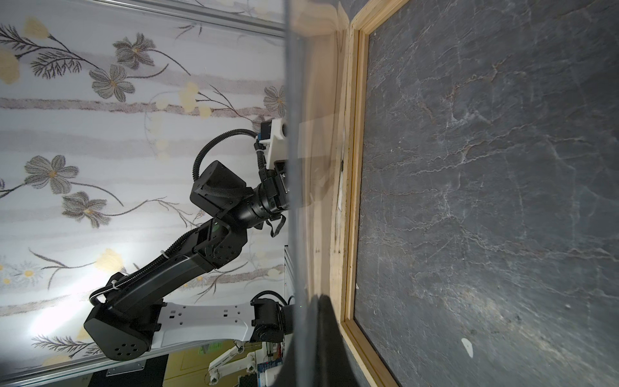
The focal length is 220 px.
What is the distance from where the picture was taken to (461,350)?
0.18 m

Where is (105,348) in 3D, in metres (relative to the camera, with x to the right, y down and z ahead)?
(-0.363, 0.261, 0.375)

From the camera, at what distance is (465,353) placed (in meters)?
0.18

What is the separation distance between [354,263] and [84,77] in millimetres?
853

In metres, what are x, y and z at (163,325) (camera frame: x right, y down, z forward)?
(-0.301, 0.257, 0.428)

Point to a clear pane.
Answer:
(301, 100)

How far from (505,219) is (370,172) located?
164 millimetres

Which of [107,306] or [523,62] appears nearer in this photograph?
[523,62]

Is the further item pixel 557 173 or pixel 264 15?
pixel 264 15

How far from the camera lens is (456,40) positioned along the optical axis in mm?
178

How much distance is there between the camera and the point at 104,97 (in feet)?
2.07

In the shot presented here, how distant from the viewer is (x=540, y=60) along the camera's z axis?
0.13m

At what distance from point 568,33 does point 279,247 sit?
87.3 centimetres

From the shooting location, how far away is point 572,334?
11.9 cm

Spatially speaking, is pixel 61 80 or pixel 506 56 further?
pixel 61 80

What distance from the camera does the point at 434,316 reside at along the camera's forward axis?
205 mm

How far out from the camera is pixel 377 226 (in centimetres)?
28.7

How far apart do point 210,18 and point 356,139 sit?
658 millimetres
